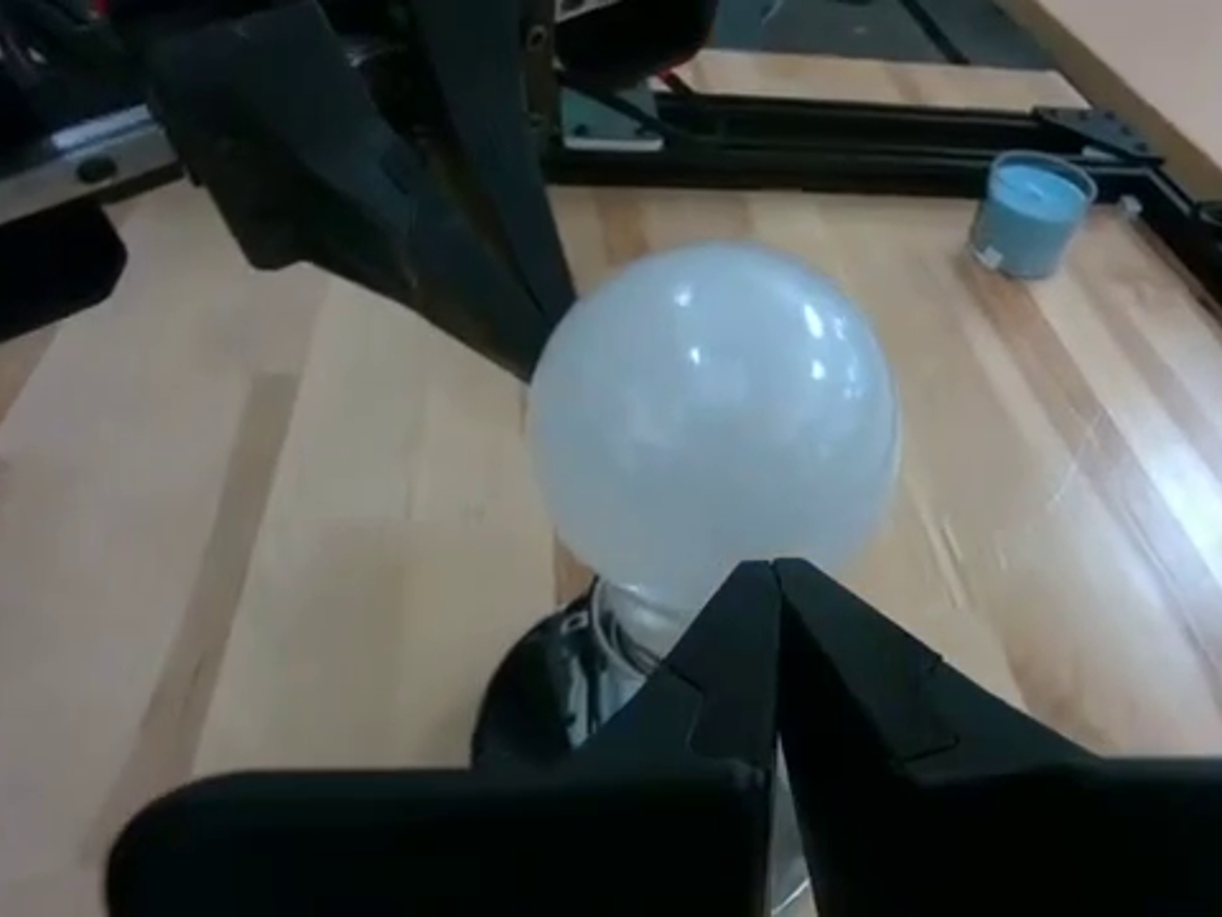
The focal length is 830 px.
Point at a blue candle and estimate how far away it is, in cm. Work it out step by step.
Location: (1039, 189)
Endpoints: (986, 201), (1075, 231)
Apparent size = √((1075 − 986)² + (231 − 201)²) = 94 px
True size ≈ 4.4 cm
Depth = focal length × true size ÷ apparent size = 830 × 4.4 ÷ 94 = 38.9 cm
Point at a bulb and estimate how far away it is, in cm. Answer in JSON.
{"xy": [711, 396], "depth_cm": 12.3}
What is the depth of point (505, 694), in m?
0.22
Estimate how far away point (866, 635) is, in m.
0.08
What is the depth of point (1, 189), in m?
0.14
